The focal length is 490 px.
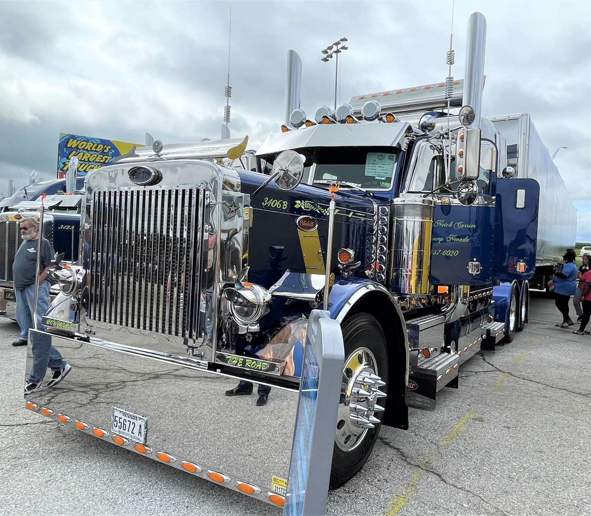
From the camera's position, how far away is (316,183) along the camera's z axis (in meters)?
4.59

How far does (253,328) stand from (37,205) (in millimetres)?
7362

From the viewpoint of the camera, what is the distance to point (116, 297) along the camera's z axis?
10.1 feet

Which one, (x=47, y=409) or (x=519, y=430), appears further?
(x=519, y=430)

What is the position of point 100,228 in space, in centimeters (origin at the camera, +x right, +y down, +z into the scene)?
(-125, -19, 315)

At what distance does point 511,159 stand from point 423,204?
5.11 meters

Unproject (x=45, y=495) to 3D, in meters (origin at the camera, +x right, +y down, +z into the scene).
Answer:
(-1.48, 1.41, 2.92)

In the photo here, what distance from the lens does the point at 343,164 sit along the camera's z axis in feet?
15.4

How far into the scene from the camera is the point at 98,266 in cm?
316

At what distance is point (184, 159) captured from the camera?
314cm

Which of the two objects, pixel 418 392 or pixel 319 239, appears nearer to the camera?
pixel 319 239

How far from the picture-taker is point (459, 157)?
4102mm

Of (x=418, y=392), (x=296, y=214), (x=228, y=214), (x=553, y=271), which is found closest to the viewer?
(x=228, y=214)

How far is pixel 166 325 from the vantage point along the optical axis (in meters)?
2.86

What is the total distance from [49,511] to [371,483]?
193 centimetres

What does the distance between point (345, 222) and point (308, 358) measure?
200 centimetres

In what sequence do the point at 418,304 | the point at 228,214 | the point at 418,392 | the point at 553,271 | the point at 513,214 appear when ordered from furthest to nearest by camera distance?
the point at 553,271 > the point at 513,214 > the point at 418,304 > the point at 418,392 > the point at 228,214

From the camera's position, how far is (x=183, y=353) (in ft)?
9.11

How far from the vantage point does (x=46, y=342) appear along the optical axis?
11.1 feet

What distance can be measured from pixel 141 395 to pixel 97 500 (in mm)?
665

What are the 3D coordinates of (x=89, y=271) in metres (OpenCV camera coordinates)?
(-1.34, 0.09, 3.19)

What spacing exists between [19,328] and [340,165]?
21.2 ft

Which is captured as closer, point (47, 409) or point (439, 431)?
point (47, 409)
